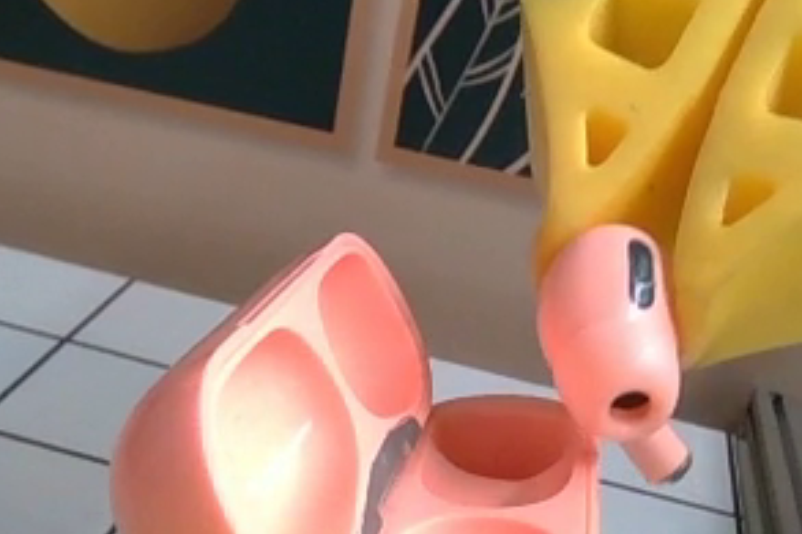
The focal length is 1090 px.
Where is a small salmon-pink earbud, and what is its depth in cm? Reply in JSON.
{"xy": [606, 324], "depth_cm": 10.3}
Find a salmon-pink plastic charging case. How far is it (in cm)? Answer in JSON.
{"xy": [296, 483], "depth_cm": 9.0}
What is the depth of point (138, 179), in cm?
76.2
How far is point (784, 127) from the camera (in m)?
0.110
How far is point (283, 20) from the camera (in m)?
0.703
